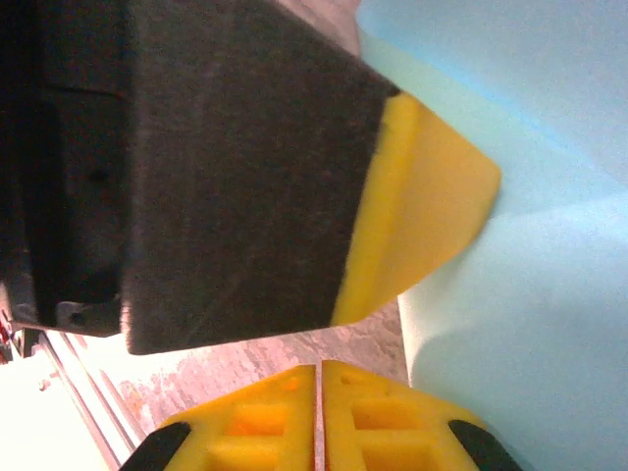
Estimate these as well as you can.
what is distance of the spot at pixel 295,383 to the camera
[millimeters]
80
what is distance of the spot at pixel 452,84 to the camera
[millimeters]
81
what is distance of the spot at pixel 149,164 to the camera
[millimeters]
46
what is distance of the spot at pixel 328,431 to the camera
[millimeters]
61
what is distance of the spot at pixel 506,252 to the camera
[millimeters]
79
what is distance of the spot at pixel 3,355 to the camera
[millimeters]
335
